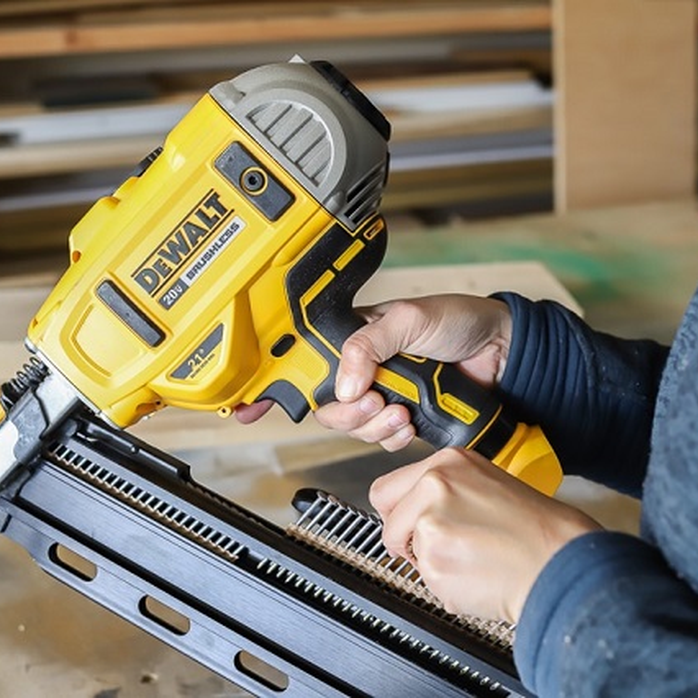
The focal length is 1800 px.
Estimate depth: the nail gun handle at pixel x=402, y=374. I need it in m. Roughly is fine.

around 0.91m

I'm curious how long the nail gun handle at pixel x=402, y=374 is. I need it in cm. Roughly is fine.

around 17cm

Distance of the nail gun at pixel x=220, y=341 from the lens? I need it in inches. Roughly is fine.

around 35in

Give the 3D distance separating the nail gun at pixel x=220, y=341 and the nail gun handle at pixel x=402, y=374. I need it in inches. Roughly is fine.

around 4in

